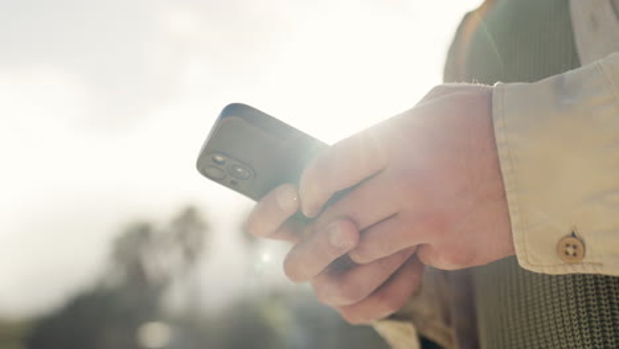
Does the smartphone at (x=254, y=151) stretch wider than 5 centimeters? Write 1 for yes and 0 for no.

1

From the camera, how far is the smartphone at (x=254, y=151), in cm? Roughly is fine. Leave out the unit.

38

